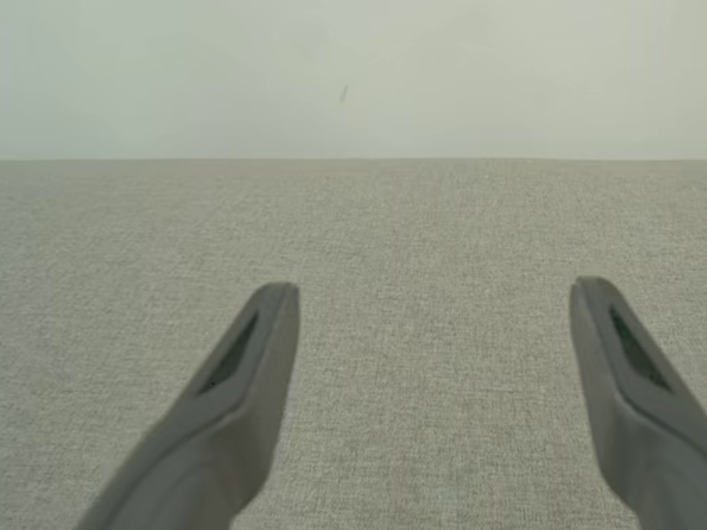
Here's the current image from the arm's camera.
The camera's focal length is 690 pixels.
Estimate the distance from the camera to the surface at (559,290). 30.9 cm
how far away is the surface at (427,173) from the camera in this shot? 44.7 cm
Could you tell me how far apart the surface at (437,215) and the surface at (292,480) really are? 18.8 cm
